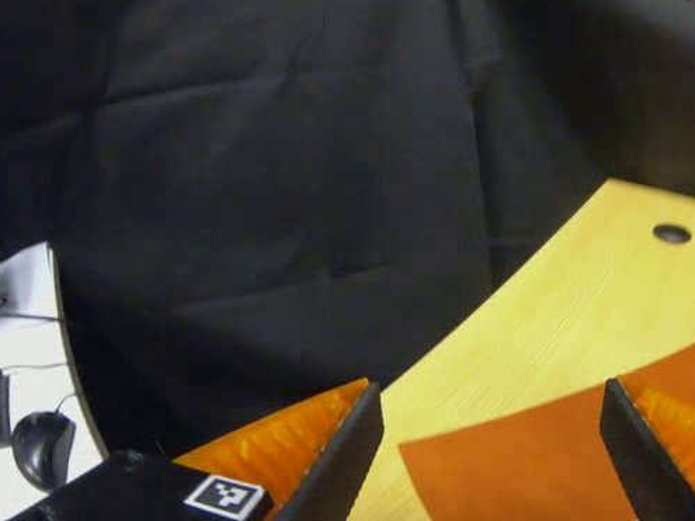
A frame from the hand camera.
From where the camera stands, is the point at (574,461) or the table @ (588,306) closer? The point at (574,461).
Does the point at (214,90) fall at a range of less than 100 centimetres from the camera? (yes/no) Yes.
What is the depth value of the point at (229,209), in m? 0.652 metres.
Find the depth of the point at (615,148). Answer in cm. 57.6 centimetres.
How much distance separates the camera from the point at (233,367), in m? 0.765 metres.
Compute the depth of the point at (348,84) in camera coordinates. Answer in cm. 60.4 centimetres.
